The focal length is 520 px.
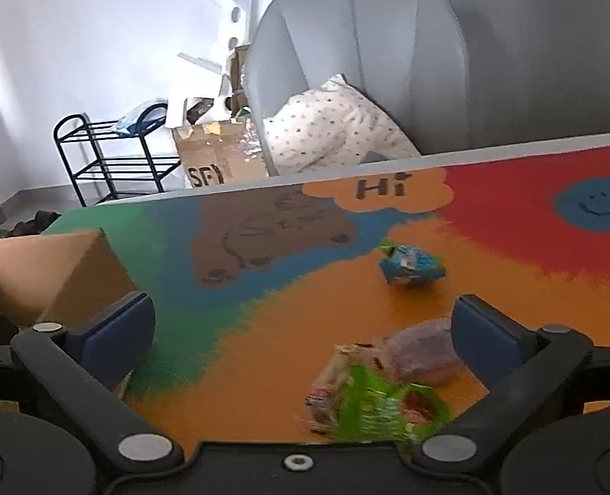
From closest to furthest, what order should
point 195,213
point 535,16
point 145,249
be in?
point 145,249
point 195,213
point 535,16

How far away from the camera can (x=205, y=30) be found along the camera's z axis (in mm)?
1951

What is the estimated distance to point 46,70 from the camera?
7.415 feet

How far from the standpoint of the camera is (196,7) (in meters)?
1.906

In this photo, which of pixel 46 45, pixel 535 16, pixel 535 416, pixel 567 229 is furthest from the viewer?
pixel 46 45

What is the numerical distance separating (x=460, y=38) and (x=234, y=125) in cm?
110.2

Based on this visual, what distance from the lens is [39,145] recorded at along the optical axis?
2.551 meters

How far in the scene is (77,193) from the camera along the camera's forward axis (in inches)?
92.84

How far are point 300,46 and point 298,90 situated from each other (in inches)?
3.79

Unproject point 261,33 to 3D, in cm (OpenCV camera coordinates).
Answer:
(-9.4, -45.5, 104.1)

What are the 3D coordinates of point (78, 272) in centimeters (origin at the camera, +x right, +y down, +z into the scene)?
(-14.1, 1.9, 30.4)

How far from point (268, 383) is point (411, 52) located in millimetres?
842

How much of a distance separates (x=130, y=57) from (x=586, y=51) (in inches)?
75.15

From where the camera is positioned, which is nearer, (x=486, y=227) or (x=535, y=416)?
(x=535, y=416)

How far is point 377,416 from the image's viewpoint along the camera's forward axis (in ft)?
0.841

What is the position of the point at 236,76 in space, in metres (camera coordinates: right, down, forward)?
(-0.250, -0.622, 1.817)

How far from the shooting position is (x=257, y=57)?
1037 mm

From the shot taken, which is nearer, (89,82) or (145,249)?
(145,249)

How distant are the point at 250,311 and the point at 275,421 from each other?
115 millimetres

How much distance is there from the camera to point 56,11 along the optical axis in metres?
2.057

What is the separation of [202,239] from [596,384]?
1.508ft

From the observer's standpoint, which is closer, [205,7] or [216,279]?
[216,279]

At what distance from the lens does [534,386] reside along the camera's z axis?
0.074m
